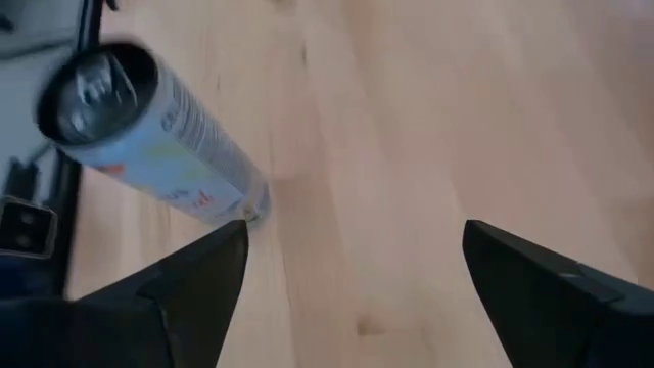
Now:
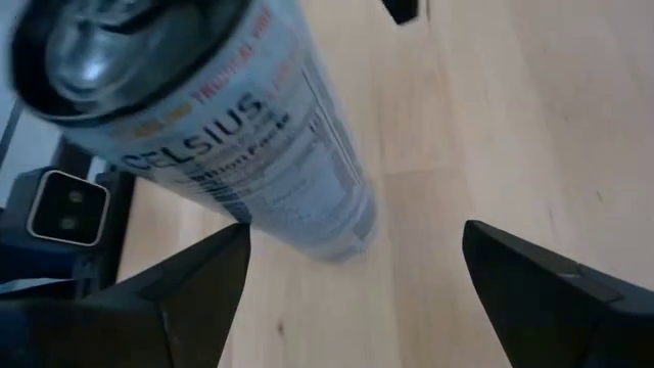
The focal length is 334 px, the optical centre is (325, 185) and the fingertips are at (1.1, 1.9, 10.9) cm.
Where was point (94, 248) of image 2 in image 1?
[48, 261]
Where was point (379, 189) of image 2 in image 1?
[271, 187]
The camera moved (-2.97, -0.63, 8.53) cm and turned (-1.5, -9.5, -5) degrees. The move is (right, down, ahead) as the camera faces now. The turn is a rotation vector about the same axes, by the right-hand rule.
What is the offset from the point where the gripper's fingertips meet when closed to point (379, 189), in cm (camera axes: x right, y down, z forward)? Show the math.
In image 1: (271, 187)
Lens distortion: small
Corrected for the turn = (271, 187) rotated by (1.5, 9.5, 5) degrees = (327, 176)
Shift in x = 327 − 379 = -52 px
Pixels from centre = 327 − 325 = 2 px
Depth = (focal length × move right − pixels from centre × move ahead) ÷ shift = (334 × (-2.97) − 2 × 8.53) ÷ (-52) = (-991.98 − 17.06) ÷ (-52) = -1009.04 ÷ (-52) = 19.4 cm
Right of the camera = (x − centre x) × depth ÷ focal length = (379 − 325) × 19.4 ÷ 334 = 3.1 cm
Down from the camera = (y − centre y) × depth ÷ focal length = (189 − 185) × 19.4 ÷ 334 = 0.2 cm
From the fingertips = (right, down, depth) − fingertips = (3.1, 0.2, 19.4) − (1.1, 1.9, 10.9) = (2.0, -1.7, 8.5) cm
Is that point where the fingertips would close? no
